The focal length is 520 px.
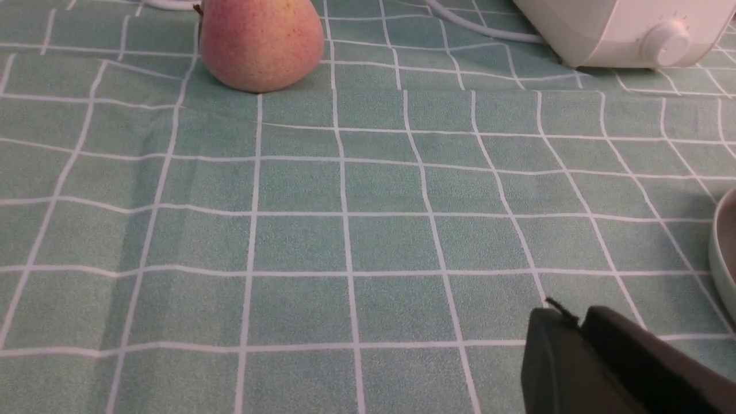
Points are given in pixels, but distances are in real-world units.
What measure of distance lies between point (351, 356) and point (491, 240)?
108 millimetres

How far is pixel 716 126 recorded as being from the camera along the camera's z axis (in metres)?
0.41

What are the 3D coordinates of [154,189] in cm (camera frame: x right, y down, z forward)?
(-10.9, -1.2, 26.2)

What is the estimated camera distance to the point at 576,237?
11.75 inches

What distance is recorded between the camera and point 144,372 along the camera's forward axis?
19.7cm

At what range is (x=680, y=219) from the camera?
329 millimetres

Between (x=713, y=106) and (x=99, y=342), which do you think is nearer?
(x=99, y=342)

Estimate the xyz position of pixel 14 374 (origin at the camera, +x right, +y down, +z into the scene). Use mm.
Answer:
(-129, 58, 188)

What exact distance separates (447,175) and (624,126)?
16.7cm

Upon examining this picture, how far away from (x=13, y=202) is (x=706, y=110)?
473 millimetres

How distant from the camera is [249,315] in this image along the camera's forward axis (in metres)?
0.22

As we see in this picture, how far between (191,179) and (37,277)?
8.3cm

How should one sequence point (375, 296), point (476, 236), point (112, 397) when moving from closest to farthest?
point (112, 397), point (375, 296), point (476, 236)

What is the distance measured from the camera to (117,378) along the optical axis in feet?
0.64

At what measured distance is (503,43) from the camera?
0.44 metres

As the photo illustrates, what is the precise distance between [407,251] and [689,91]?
13.72 inches

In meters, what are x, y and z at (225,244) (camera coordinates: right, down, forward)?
(-0.069, 0.015, 0.246)

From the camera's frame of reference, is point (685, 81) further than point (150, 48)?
Yes

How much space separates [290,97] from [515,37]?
0.22 metres

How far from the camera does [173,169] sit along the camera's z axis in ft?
0.90

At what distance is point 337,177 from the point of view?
0.29 m

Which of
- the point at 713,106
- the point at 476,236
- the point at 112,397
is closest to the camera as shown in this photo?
the point at 112,397

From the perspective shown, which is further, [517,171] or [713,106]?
[713,106]
